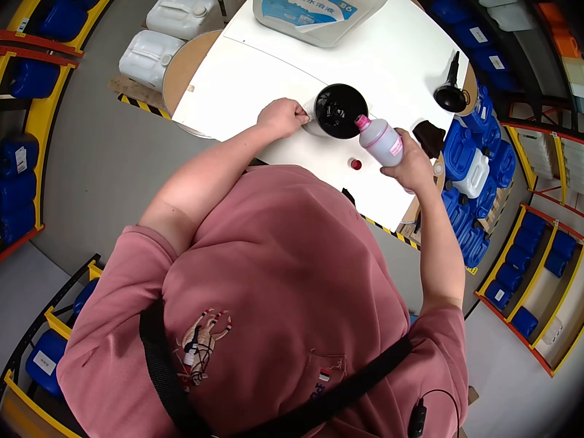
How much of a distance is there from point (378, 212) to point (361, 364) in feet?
2.31

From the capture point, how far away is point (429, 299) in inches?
13.53

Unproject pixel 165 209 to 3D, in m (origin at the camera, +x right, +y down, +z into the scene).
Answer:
(-0.157, -0.011, 0.247)

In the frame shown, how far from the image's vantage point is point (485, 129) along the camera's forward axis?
2.995 ft

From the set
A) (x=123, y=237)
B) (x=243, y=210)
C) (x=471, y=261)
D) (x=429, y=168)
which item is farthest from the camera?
(x=471, y=261)

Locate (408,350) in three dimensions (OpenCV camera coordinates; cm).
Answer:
(13.0, 14.5, 19.3)

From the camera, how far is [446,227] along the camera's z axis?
0.34 m

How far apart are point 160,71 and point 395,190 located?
100.4 centimetres

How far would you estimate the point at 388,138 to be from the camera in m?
0.41

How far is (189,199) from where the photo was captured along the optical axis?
27.2 cm

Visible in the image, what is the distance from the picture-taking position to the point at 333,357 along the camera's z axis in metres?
0.15

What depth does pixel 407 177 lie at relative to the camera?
0.41 m

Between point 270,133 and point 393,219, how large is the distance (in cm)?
63.5

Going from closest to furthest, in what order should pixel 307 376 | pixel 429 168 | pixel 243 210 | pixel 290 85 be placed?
pixel 307 376 → pixel 243 210 → pixel 429 168 → pixel 290 85

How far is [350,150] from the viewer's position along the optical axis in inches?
27.50

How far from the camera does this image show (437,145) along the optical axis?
0.72 metres

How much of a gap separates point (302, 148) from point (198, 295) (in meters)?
0.59

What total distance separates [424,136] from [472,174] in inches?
28.56

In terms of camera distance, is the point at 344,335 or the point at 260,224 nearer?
the point at 344,335

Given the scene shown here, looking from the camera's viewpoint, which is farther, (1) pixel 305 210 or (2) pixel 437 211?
(2) pixel 437 211

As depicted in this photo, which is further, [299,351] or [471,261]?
[471,261]

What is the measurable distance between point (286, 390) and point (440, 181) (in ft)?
3.22

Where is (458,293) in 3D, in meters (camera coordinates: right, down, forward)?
(0.308, 0.138, 0.312)
